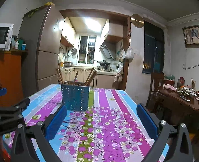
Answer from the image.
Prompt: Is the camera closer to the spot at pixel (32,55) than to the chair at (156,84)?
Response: Yes.

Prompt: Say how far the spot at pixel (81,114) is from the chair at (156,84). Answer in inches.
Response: 76.5 inches.

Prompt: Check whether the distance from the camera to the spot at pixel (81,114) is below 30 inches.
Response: Yes.

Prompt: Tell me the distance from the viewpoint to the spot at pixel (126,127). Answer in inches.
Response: 12.4 inches.

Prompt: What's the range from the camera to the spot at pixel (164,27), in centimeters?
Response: 149.8 centimeters.

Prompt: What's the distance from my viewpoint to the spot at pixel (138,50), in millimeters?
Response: 1547 millimeters.

